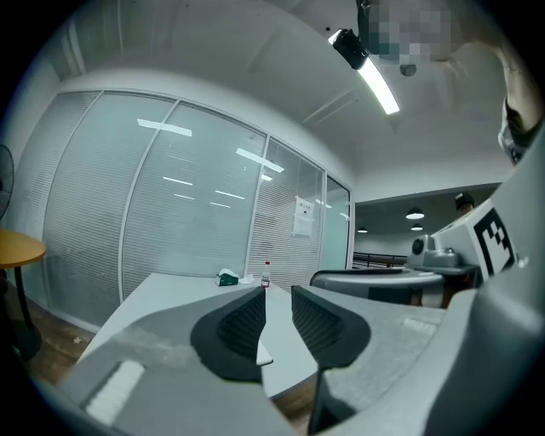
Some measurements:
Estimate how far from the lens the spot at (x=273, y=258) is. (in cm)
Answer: 131.5
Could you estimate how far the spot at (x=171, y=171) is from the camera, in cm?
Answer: 85.1
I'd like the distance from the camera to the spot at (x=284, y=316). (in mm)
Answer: 549
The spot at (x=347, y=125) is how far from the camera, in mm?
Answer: 2021
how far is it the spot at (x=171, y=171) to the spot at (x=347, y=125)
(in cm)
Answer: 295.8
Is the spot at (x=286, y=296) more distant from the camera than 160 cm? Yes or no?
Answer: no
